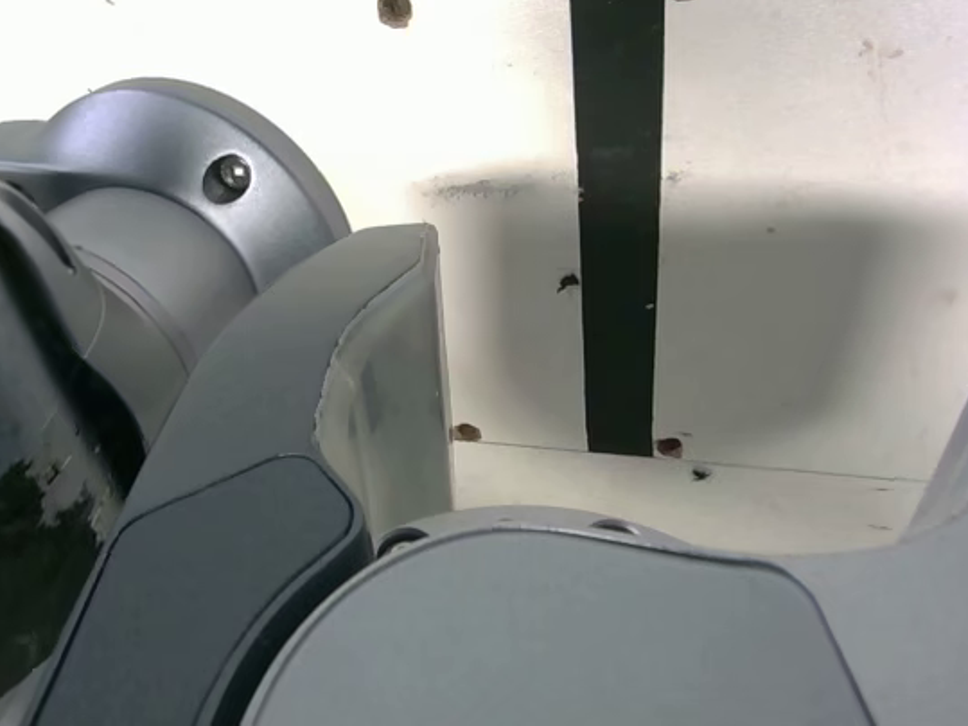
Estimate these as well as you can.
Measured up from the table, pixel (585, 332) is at 0 centimetres.
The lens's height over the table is 17 centimetres.
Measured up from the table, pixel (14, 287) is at 8 centimetres.
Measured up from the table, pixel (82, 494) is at 9 centimetres.
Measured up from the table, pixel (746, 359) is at 0 centimetres.
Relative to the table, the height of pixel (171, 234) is 3 centimetres.
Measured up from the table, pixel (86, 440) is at 9 centimetres.
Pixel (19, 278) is 8 centimetres above the table.
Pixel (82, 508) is 10 centimetres above the table.
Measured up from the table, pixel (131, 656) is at 14 centimetres.
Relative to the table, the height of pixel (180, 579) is 14 centimetres.
